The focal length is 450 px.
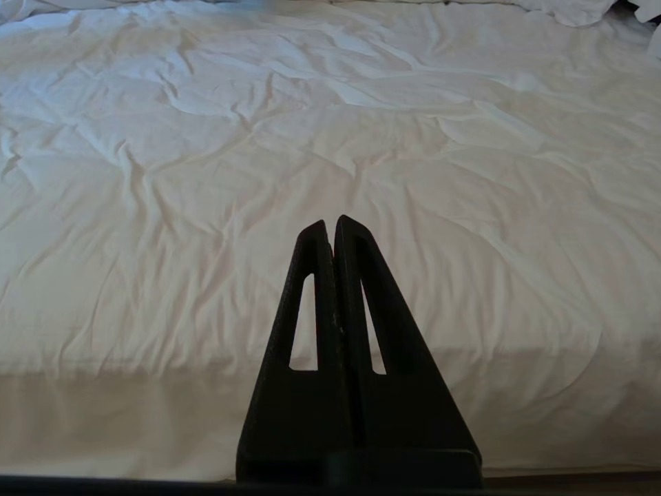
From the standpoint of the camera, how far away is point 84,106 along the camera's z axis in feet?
2.38

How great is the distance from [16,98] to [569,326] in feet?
2.96

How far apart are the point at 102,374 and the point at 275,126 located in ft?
1.45

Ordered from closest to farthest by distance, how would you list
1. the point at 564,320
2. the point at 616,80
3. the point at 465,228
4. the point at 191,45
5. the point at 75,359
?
the point at 75,359 < the point at 564,320 < the point at 465,228 < the point at 616,80 < the point at 191,45

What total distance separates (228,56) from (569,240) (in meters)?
0.73

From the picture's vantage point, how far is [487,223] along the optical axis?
538mm

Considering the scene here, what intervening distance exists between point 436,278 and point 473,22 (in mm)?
859

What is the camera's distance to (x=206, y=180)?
58.0 cm

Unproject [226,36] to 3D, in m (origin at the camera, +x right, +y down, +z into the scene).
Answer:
(-0.237, -0.474, 0.984)

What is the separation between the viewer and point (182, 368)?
42.4 cm

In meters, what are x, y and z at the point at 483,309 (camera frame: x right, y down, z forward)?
(0.151, 0.062, 0.461)

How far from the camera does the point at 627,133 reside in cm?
69.9

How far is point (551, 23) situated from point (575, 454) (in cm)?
95.3

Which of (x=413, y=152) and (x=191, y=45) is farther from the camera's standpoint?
(x=191, y=45)

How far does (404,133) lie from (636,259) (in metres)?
0.34

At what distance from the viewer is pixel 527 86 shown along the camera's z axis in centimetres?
81.7

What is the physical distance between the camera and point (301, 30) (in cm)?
102.1

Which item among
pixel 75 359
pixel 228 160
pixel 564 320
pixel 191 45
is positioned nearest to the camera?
pixel 75 359

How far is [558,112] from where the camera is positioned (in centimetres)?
74.3

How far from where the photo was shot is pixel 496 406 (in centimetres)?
47.6

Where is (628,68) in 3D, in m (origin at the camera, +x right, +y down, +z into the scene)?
(0.552, -0.335, 0.880)

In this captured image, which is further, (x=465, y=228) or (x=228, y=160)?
(x=228, y=160)

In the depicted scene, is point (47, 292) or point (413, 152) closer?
point (47, 292)
